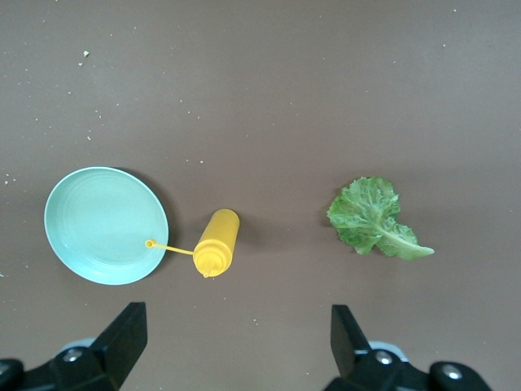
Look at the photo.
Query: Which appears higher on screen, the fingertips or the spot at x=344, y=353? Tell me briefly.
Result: In the frame, the fingertips appear higher than the spot at x=344, y=353.
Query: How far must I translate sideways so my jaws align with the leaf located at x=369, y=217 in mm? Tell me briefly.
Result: Probably 182 millimeters to the right.
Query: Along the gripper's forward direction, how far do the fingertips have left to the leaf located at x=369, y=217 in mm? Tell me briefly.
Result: About 327 millimeters.
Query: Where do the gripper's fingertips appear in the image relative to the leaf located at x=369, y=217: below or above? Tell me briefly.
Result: In the image, the gripper's fingertips are below the leaf located at x=369, y=217.
